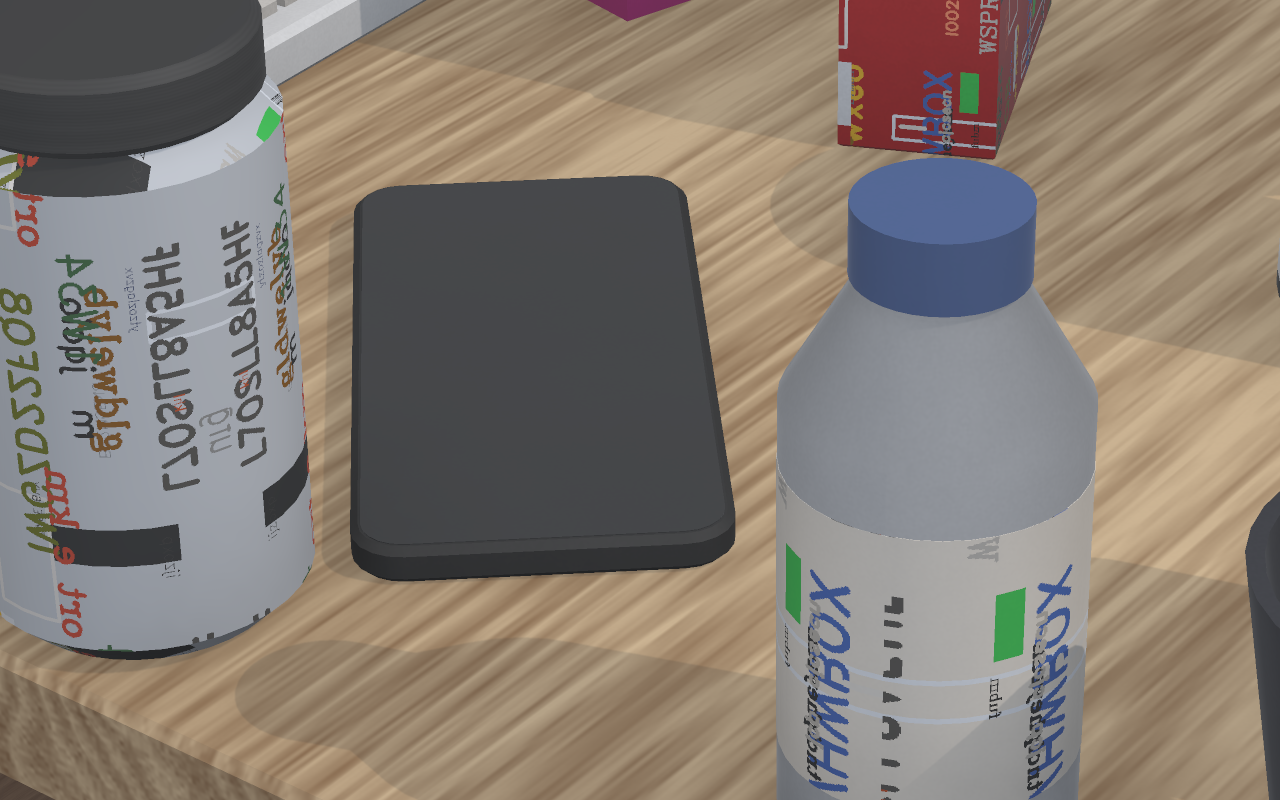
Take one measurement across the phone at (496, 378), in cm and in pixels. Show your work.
True size ≈ 7.4 cm
Endpoints: (352, 385), (712, 369)
Apparent size = √((712 - 352)² + (385 - 369)²) = 360 px
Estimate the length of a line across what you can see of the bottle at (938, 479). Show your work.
True size ≈ 5.2 cm
Endpoints: (776, 479), (1094, 479)
Apparent size = 1094 - 776 = 318 px
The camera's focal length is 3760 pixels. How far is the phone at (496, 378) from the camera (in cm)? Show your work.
Distance = focal length · true size / apparent size = 3760 · 7.4 / 360 = 77.3 cm
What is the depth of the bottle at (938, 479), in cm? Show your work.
Distance = focal length · true size / apparent size = 3760 · 5.2 / 318 = 61.5 cm
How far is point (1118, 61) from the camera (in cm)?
91.5
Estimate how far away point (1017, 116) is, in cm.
89.0
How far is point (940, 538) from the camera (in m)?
0.600
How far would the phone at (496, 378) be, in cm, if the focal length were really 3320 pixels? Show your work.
Distance = focal length · true size / apparent size = 3320 · 7.4 / 360 = 68.2 cm
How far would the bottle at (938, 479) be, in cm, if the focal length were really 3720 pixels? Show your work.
Distance = focal length · true size / apparent size = 3720 · 5.2 / 318 = 60.8 cm
